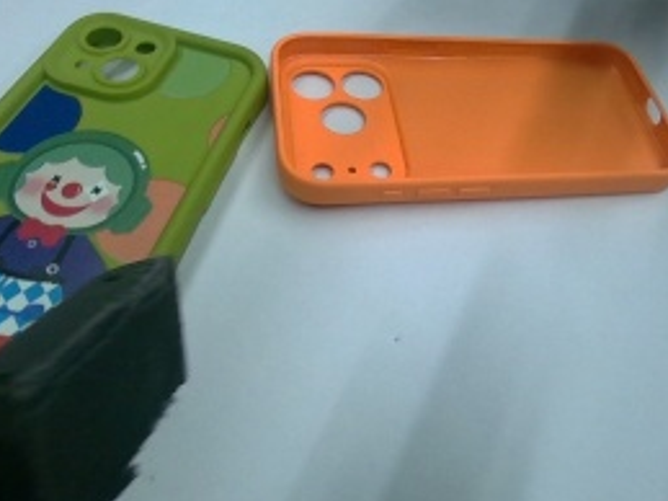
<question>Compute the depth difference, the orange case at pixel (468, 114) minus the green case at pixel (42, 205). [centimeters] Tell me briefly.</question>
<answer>by 4.1 cm</answer>
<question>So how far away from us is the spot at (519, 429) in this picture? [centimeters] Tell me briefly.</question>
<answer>15.3 cm or so.</answer>
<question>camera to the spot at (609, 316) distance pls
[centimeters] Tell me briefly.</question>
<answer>Maybe 17.2 cm.</answer>
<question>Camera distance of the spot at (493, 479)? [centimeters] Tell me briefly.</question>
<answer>Estimated at 14.6 cm.</answer>
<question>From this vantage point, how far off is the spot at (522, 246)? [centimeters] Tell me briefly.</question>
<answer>I'd estimate 18.5 cm.</answer>
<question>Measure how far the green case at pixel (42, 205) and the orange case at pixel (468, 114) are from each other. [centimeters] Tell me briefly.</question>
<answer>Straight line: 14.8 cm.</answer>
